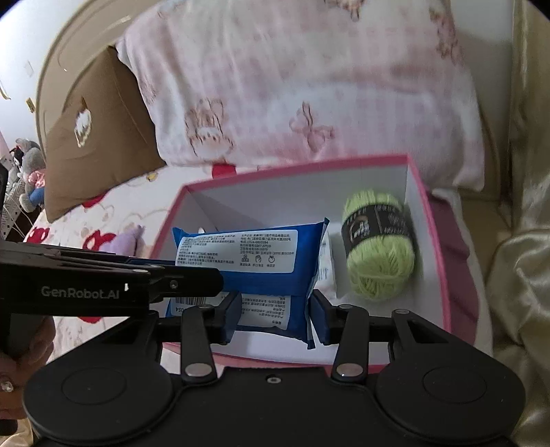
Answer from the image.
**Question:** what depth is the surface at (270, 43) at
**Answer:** 29.6 centimeters

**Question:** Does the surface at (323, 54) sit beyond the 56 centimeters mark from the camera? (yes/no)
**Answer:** no

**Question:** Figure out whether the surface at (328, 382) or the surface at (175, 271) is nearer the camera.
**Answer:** the surface at (328, 382)

